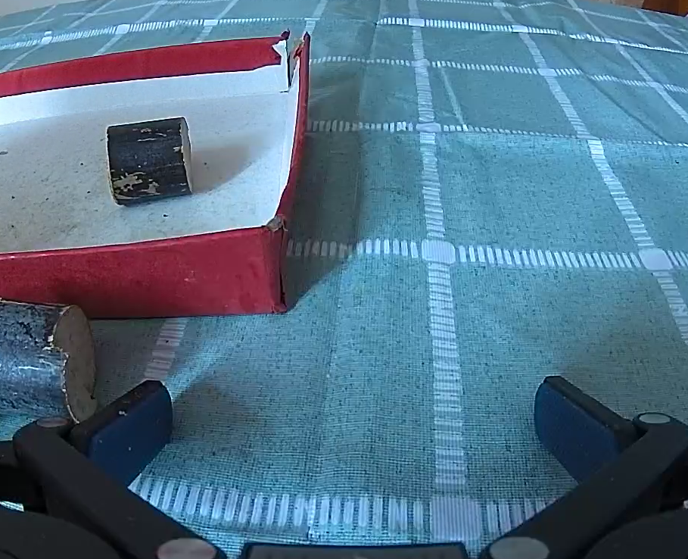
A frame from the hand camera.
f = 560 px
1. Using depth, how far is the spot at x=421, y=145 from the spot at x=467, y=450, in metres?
approximately 0.171m
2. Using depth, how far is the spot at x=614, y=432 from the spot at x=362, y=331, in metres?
approximately 0.099m
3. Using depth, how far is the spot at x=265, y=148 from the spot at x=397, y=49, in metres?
approximately 0.178m
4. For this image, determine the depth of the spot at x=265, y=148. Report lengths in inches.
approximately 10.6in
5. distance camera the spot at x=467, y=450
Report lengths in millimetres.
approximately 147mm
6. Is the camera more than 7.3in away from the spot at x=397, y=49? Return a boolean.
true
